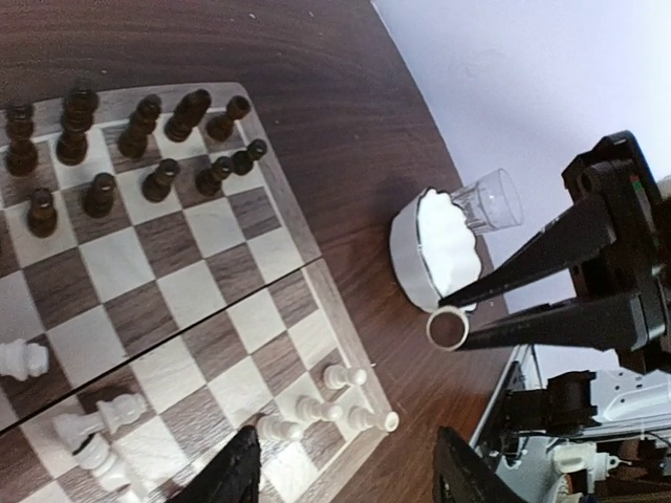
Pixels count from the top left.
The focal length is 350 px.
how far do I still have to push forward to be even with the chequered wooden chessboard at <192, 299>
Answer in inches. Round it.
Approx. 3 in.
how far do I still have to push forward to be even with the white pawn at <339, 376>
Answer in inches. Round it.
Approx. 4 in.
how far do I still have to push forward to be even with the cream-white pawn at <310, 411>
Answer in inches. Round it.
Approx. 3 in.
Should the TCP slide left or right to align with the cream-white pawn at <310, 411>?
Looks like left.
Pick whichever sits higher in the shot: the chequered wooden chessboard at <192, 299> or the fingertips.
In the shot, the chequered wooden chessboard at <192, 299> appears higher than the fingertips.
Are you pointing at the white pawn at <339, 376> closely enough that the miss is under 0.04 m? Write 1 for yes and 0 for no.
0
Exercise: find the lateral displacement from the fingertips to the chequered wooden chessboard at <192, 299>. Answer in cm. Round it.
It's 8 cm to the left.
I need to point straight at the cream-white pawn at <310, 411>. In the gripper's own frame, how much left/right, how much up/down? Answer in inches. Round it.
Shift 1 in to the left and 3 in down.
